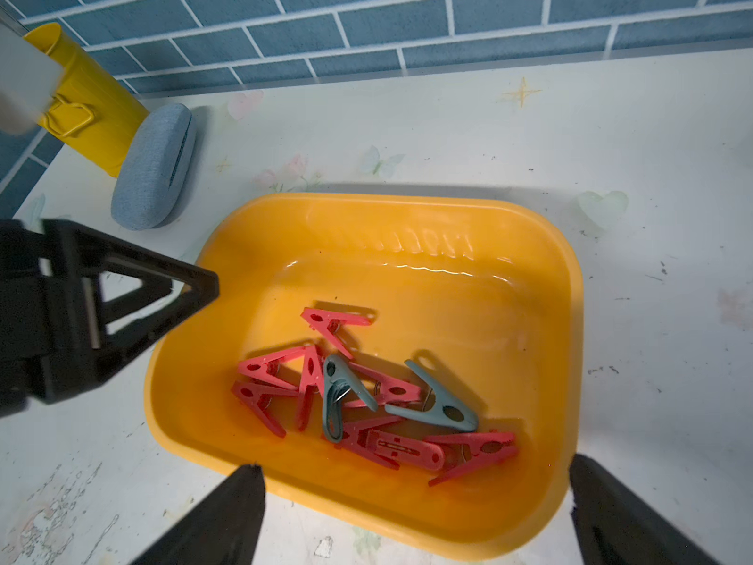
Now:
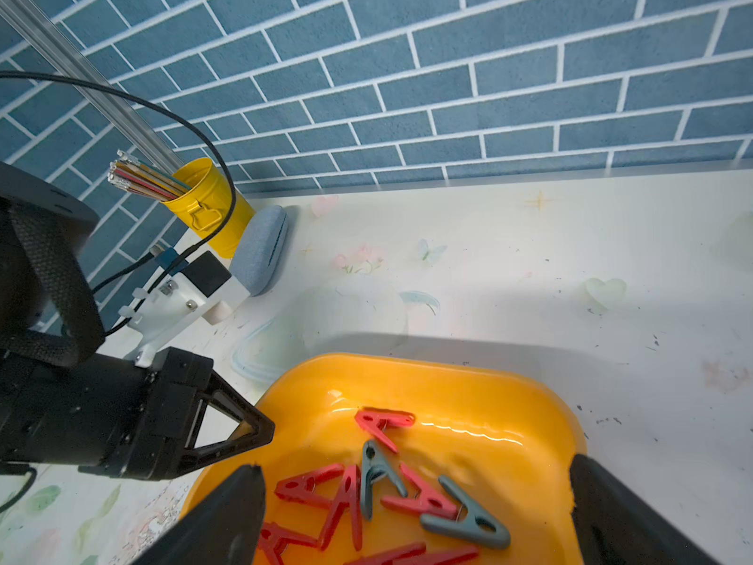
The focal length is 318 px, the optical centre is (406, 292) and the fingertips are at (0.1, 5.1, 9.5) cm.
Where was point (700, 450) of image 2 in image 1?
[713, 400]
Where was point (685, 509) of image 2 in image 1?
[692, 472]
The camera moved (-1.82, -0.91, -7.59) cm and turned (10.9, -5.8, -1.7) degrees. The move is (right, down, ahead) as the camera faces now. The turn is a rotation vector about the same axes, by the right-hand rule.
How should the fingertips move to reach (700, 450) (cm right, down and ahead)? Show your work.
Match in image 1: (713, 400)
Lens distortion: small
With the camera's turn undone = (713, 400) rotated by (-10.9, 5.8, 1.7) degrees = (814, 504)
Parallax in x = 814 - 700 = 114 px
Pixels from centre = 814 - 406 = 408 px
Depth = (focal length × move right - pixels from centre × move ahead) / parallax = (318 × (-1.82) - 408 × (-7.59)) / 114 = (-578.76 - (-3096.72)) / 114 = 2517.96 / 114 = 22.1 cm
Right of the camera ≈ 20.5 cm
Down from the camera ≈ 10.2 cm
Offset = (right, down, depth) - fingertips = (20.5, 10.2, 22.1) - (0.1, 5.1, 9.5) = (20.4, 5.1, 12.6) cm
Between the fingers? no
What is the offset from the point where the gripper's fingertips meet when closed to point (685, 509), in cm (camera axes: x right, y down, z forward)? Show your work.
Match in image 1: (692, 472)
Lens distortion: small
With the camera's turn undone = (692, 472) rotated by (-10.9, 5.8, 1.7) degrees = (802, 604)
Parallax in x = 802 - 685 = 117 px
Pixels from centre = 802 - 406 = 396 px
Depth = (focal length × move right - pixels from centre × move ahead) / parallax = (318 × (-1.82) - 396 × (-7.59)) / 117 = (-578.76 - (-3005.64)) / 117 = 2426.88 / 117 = 20.7 cm
Right of the camera ≈ 18.2 cm
Down from the camera ≈ 13.2 cm
Offset = (right, down, depth) - fingertips = (18.2, 13.2, 20.7) - (0.1, 5.1, 9.5) = (18.1, 8.1, 11.2) cm
Between the fingers? no
